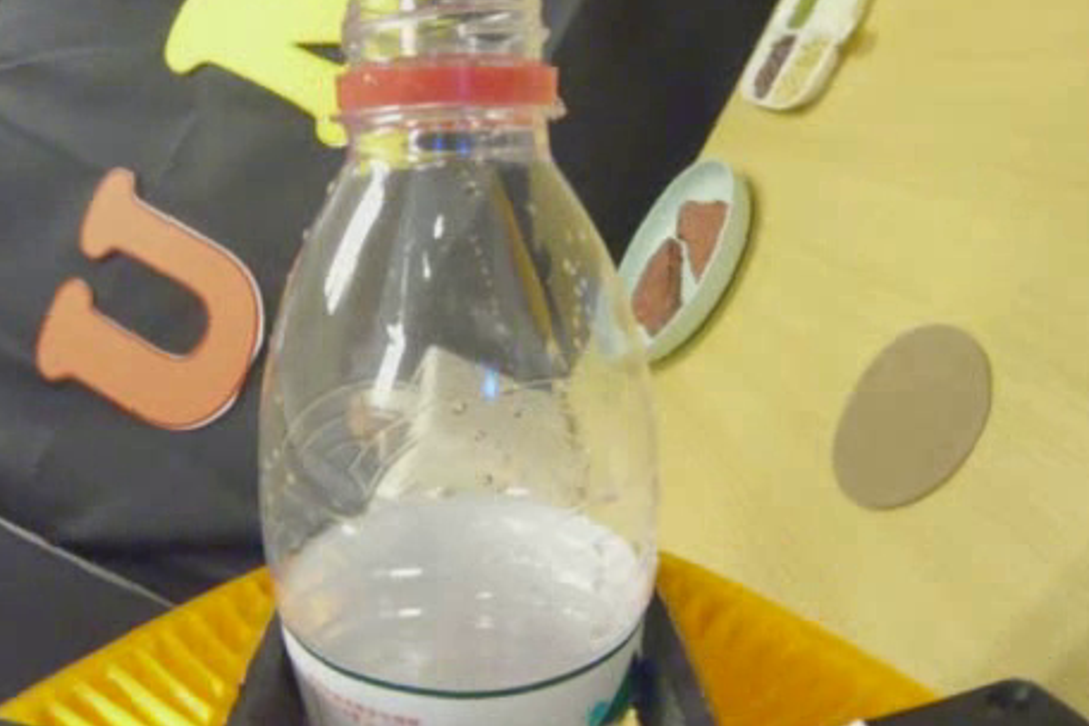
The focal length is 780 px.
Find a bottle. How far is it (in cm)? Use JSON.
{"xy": [457, 483], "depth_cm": 9.5}
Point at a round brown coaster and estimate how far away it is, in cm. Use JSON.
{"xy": [913, 416], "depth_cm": 30.9}
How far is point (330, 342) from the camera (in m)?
0.100
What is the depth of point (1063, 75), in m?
0.315
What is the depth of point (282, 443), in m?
0.103
